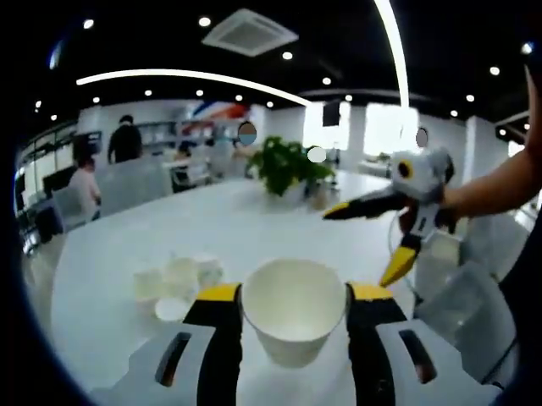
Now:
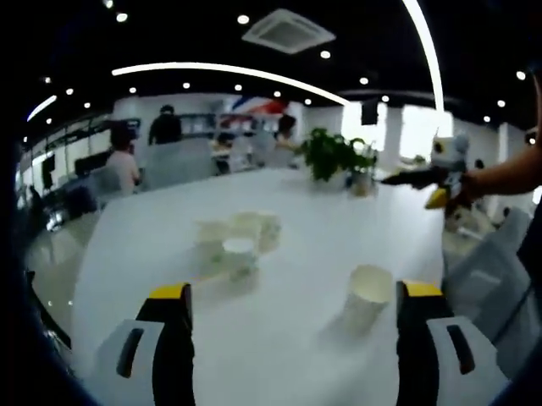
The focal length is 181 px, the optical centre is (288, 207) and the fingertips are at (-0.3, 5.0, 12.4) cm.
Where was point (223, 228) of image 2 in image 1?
[157, 280]
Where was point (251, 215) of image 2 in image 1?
[186, 261]
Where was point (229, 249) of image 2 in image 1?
[159, 314]
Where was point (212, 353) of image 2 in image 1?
out of view
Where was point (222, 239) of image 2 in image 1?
[155, 296]
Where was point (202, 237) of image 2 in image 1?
[137, 293]
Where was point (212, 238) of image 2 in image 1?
[146, 296]
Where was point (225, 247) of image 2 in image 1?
[156, 310]
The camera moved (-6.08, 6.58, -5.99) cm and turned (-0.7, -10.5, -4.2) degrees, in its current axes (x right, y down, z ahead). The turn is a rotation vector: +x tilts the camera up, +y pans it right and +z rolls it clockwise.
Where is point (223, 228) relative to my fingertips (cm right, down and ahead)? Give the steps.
Match in image 1: (157, 280)
Lens distortion: too large to triangulate
Estimated depth ≈ 32.2 cm
Right of the camera ≈ -12.3 cm
Down from the camera ≈ 3.9 cm
From the fingertips = (right, down, depth) − fingertips = (-12.3, 3.9, 32.2) − (-0.3, 5.0, 12.4) = (-12.0, -1.1, 19.8) cm
Between the fingers? no
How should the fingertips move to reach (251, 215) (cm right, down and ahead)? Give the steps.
Match in image 1: (186, 261)
Lens distortion: too large to triangulate
Estimated depth ≈ 37.7 cm
Right of the camera ≈ -8.0 cm
Down from the camera ≈ 1.5 cm
From the fingertips = (right, down, depth) − fingertips = (-8.0, 1.5, 37.7) − (-0.3, 5.0, 12.4) = (-7.7, -3.5, 25.3) cm
Between the fingers? no
